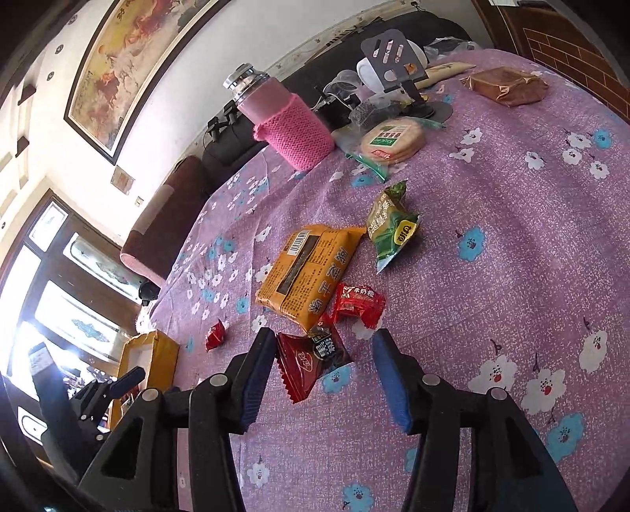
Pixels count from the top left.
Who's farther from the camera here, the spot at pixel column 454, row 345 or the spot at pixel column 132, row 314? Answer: spot at pixel column 132, row 314
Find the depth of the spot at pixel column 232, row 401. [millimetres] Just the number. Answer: 69
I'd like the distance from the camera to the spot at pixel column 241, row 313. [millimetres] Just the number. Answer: 258
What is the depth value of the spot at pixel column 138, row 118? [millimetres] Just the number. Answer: 1259
